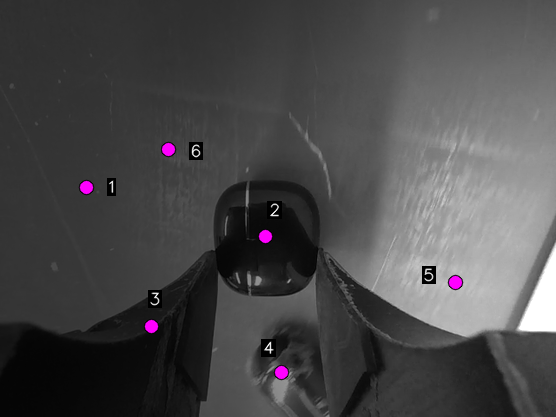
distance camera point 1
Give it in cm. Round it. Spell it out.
Eighteen centimetres.
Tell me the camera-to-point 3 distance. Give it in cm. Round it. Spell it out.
Seven centimetres.
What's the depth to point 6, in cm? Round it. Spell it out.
Sixteen centimetres.
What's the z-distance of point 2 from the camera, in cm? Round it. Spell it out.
Fourteen centimetres.
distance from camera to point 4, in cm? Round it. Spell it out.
Sixteen centimetres.
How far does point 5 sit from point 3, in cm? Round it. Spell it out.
Thirteen centimetres.
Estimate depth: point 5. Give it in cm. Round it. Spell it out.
Fifteen centimetres.
